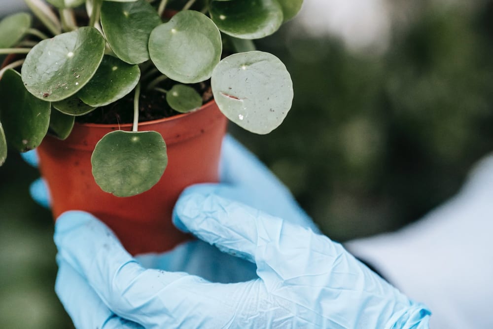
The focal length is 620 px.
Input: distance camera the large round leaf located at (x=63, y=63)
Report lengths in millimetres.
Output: 302 mm or so.
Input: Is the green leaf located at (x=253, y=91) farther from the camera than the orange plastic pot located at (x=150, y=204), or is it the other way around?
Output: The orange plastic pot is further.
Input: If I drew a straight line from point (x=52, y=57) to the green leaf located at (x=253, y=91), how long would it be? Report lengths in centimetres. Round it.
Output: I get 10 cm.
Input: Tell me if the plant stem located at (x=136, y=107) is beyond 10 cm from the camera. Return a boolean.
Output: True
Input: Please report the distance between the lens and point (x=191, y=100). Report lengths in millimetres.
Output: 338 mm from the camera.
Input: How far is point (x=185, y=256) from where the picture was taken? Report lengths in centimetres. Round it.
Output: I'd say 41 cm.
